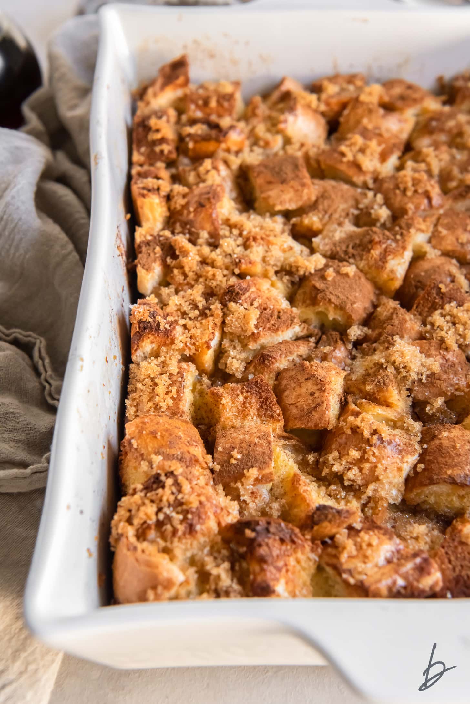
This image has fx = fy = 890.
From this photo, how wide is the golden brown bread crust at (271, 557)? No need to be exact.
3 cm.
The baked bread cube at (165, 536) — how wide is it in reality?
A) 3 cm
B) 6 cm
A
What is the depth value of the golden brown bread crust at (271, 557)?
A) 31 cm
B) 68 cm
A
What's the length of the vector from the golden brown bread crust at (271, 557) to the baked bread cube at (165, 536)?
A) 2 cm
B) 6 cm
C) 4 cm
C
